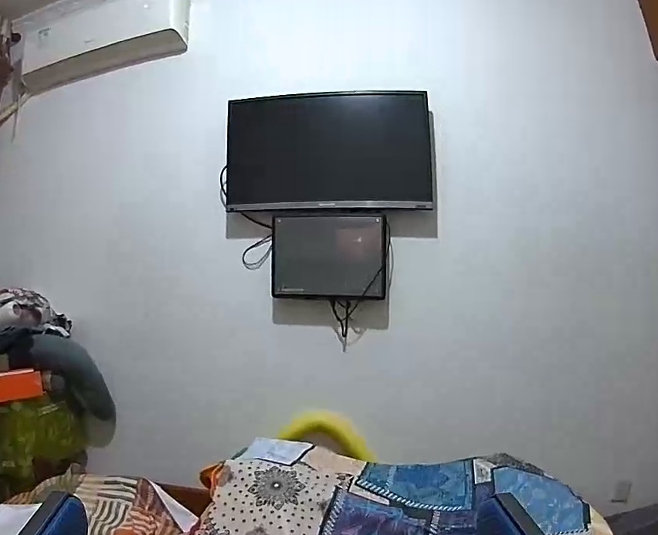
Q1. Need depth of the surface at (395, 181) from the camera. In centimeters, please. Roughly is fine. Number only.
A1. 162

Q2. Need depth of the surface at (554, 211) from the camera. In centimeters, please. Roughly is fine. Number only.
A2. 161

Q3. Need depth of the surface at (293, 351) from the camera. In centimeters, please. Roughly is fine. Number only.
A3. 170

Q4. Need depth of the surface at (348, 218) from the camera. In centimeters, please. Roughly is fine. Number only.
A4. 163

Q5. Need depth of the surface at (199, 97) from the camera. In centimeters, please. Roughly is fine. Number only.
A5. 181

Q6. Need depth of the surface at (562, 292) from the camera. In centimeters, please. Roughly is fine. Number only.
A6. 159

